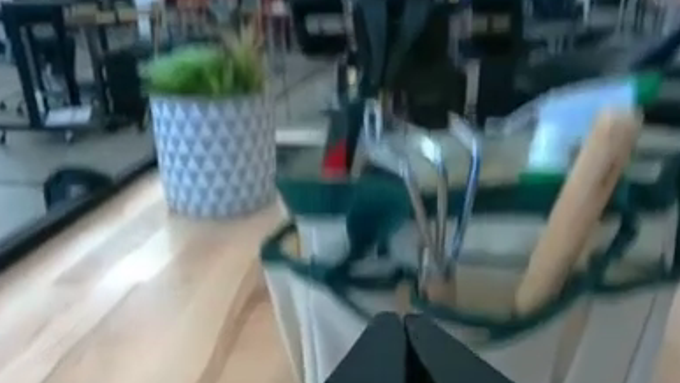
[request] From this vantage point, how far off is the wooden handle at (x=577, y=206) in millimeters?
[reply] As far as I can tell, the wooden handle at (x=577, y=206) is 194 mm from the camera.
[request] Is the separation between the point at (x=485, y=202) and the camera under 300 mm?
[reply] yes
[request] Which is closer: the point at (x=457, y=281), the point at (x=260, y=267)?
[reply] Checking the point at (x=457, y=281) against the point at (x=260, y=267), the one with less depth is the point at (x=457, y=281).
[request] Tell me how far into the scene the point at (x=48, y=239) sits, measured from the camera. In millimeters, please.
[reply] From where the picture was taken, the point at (x=48, y=239) is about 469 mm away.
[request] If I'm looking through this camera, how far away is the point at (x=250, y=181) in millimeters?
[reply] Along the camera's viewing axis, the point at (x=250, y=181) is 483 mm out.
